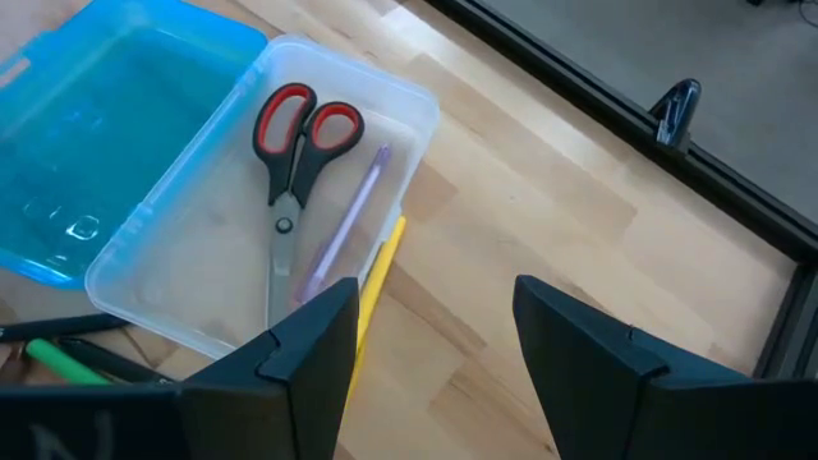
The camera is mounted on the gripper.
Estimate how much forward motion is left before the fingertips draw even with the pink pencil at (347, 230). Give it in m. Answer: That'd be 0.170 m.
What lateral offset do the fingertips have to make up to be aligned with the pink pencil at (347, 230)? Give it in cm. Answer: Roughly 5.2 cm to the left.
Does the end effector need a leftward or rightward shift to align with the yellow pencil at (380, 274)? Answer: From what I can see, left.
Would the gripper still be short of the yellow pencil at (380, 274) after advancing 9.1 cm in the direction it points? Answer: yes
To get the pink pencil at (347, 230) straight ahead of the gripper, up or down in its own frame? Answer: For pointing at the pink pencil at (347, 230), the required vertical shift in gripper coordinates is down.
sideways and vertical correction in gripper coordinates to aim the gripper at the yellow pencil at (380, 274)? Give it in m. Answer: Go 0.028 m to the left and 0.067 m down.
